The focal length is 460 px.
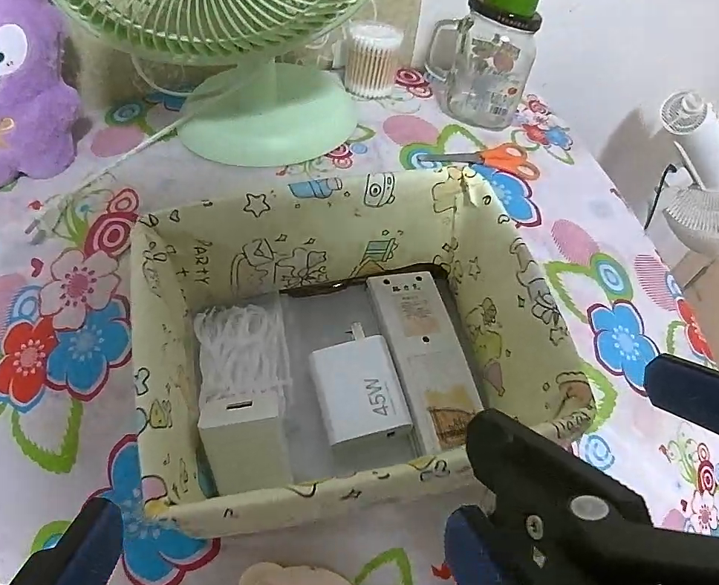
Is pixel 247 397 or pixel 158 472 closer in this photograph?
pixel 158 472

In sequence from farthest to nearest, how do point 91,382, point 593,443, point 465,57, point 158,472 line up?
point 465,57 → point 593,443 → point 91,382 → point 158,472

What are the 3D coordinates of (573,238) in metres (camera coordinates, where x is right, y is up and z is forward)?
(0.202, 0.058, 0.395)

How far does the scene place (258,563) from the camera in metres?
0.216

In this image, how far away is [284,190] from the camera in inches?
9.26

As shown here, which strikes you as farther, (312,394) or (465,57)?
(465,57)

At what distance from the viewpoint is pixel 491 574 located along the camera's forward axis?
79 millimetres

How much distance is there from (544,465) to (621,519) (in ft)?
0.084

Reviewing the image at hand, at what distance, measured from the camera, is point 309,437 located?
0.831 ft

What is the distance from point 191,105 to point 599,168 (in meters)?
0.450

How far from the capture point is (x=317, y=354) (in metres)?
0.259

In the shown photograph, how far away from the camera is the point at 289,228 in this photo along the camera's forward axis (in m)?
0.250

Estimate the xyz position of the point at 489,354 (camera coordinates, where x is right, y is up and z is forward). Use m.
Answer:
(0.079, -0.035, 0.267)

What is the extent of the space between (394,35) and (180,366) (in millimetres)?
402

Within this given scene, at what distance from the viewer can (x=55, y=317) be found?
0.935 feet

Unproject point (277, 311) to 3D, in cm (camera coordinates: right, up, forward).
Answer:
(-5.0, -1.1, 27.7)

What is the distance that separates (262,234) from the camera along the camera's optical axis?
0.245 meters

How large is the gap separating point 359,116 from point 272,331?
0.283m

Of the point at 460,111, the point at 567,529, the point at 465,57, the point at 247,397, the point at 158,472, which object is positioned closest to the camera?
the point at 567,529

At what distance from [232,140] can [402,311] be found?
9.07 inches

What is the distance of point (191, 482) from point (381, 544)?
0.389 ft

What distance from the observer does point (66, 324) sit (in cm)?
28.3
